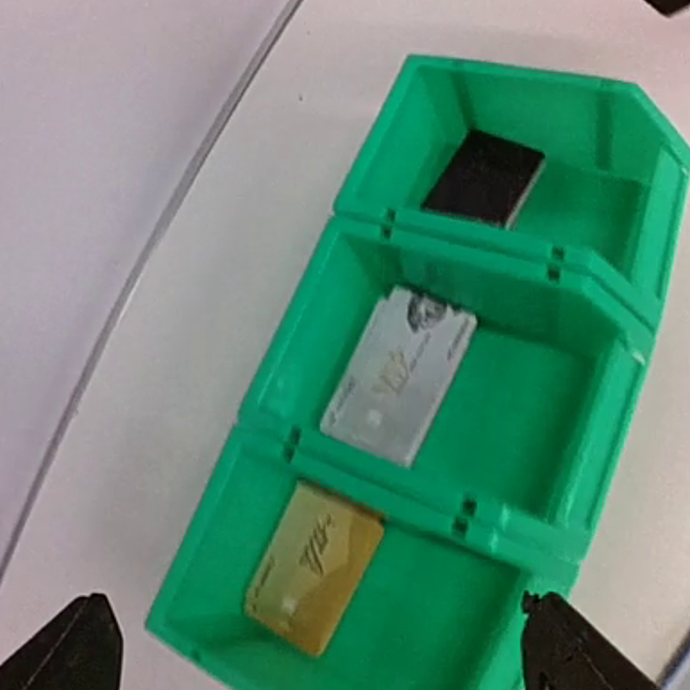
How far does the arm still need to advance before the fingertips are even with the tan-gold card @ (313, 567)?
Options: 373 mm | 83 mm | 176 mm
176 mm
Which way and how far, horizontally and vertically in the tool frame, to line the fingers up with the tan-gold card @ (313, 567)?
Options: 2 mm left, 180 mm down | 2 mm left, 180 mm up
2 mm left, 180 mm down
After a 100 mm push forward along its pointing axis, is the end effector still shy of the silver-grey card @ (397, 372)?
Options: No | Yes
Yes
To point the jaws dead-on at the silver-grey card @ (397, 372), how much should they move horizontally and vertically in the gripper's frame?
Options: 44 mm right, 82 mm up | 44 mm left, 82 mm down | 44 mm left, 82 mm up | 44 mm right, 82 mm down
44 mm right, 82 mm down
